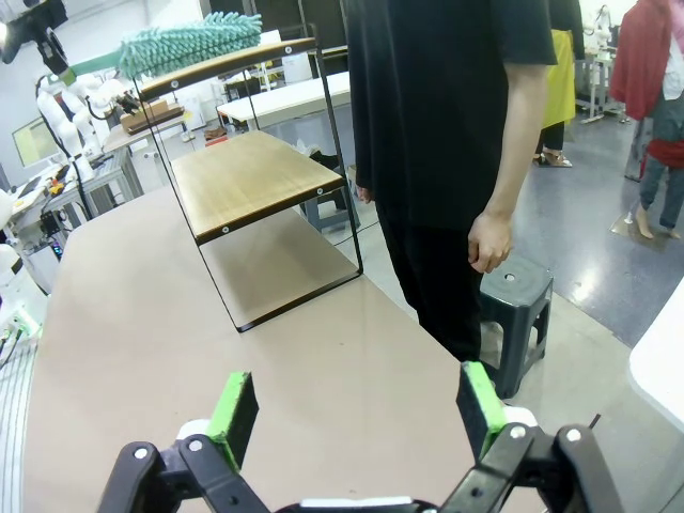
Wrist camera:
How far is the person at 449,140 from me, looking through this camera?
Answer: 0.596 m
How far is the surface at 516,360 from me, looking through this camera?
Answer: 1.144 m
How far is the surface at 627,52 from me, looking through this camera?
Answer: 1.300 m
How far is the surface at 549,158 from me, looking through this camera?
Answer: 2.604 m
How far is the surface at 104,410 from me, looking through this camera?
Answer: 0.435 m
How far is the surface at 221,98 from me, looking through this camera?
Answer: 5.167 m
